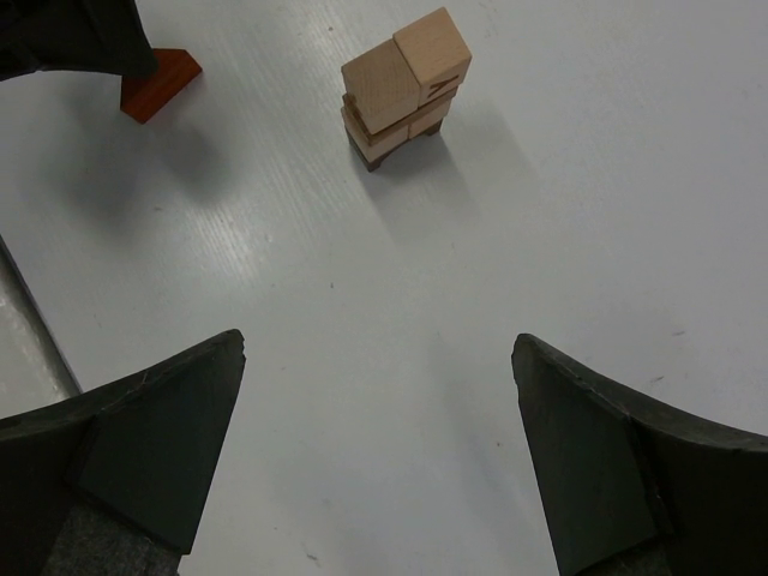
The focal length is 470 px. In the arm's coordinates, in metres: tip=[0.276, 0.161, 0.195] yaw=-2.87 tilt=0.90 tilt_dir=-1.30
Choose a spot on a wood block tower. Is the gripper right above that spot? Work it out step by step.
Wood block tower: pixel (401, 84)
Spot straight below the gripper: (388, 317)
Gap right in the picture ≈ 0.007 m
Gap up in the picture ≈ 0.119 m
Picture right, in the arm's axes = (cos(yaw), sin(yaw)) = (cos(-2.87), sin(-2.87)) = (-0.963, -0.268)
Picture up, in the arm's axes = (-sin(yaw), cos(yaw)) = (0.268, -0.963)
Move = gap right * picture right + gap up * picture up = 0.007 * (-0.963, -0.268) + 0.119 * (0.268, -0.963) = (0.025, -0.116) m
Target = tip + move = (0.276, 0.161) + (0.025, -0.116) = (0.301, 0.045) m
Distance to move = sqrt(0.025^2 + (-0.116)^2) = 0.119 m
Lined up (within 0.02 m)? 0.119 >= 0.02, so no
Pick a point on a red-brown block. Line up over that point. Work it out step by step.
Red-brown block: pixel (142, 95)
Spot straight below the gripper: (388, 317)
Gap right in the picture ≈ -0.164 m
Gap up in the picture ≈ 0.148 m
Picture right, in the arm's axes = (cos(yaw), sin(yaw)) = (cos(-2.87), sin(-2.87)) = (-0.963, -0.268)
Picture up, in the arm's axes = (-sin(yaw), cos(yaw)) = (0.268, -0.963)
Move = gap right * picture right + gap up * picture up = -0.164 * (-0.963, -0.268) + 0.148 * (0.268, -0.963) = (0.198, -0.099) m
Target = tip + move = (0.276, 0.161) + (0.198, -0.099) = (0.474, 0.062) m
Distance to move = sqrt(0.198^2 + (-0.099)^2) = 0.221 m
Lined up before the move (within 0.02 m)? 0.221 >= 0.02, so no
